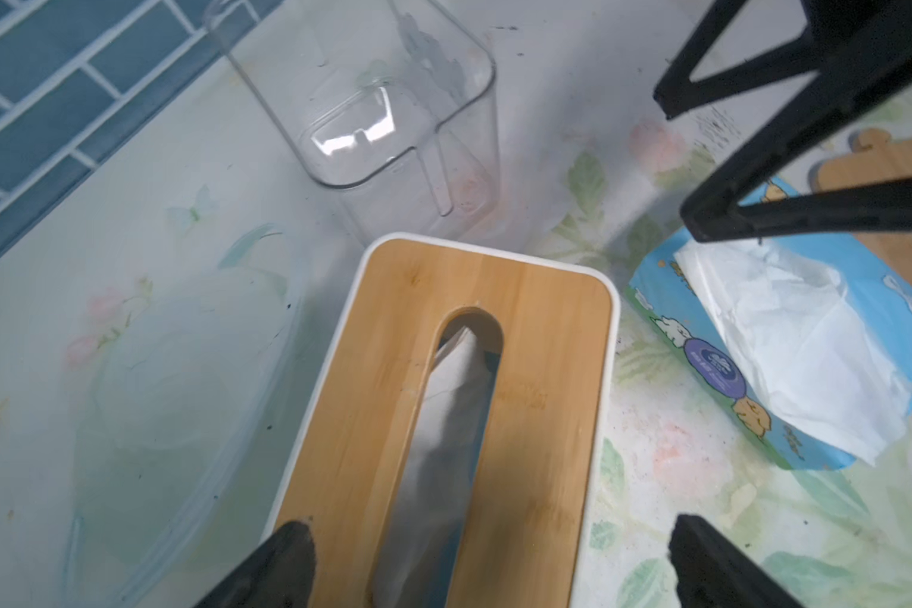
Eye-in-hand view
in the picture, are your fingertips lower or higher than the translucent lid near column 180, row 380 lower
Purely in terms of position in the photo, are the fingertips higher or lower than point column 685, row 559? higher
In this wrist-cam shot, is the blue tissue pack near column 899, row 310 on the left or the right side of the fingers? right
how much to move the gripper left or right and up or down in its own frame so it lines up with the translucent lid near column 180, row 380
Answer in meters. left 0.224, down 0.091
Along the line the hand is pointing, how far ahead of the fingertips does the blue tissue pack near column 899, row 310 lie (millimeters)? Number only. 111
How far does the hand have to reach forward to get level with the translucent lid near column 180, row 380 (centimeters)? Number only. 17.0
